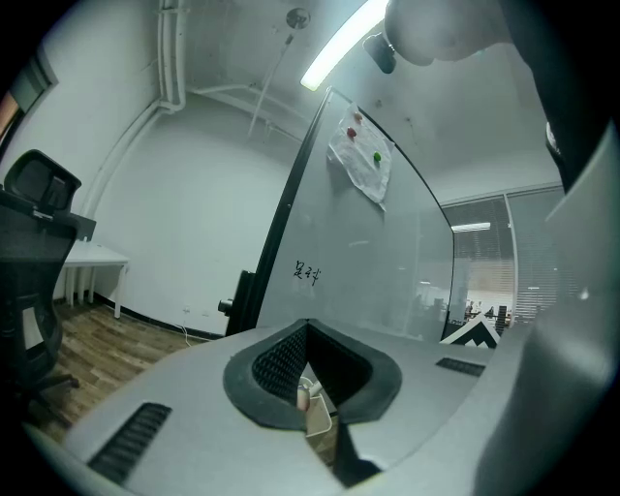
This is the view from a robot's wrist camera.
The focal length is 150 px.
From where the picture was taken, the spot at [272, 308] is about 20.5 centimeters away.
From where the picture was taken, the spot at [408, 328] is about 40.3 centimeters away.
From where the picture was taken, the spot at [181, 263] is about 145.6 centimeters away.
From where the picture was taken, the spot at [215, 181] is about 166.6 centimeters away.
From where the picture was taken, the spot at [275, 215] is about 21.8 centimeters away.
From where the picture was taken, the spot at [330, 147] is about 27.2 centimeters away.
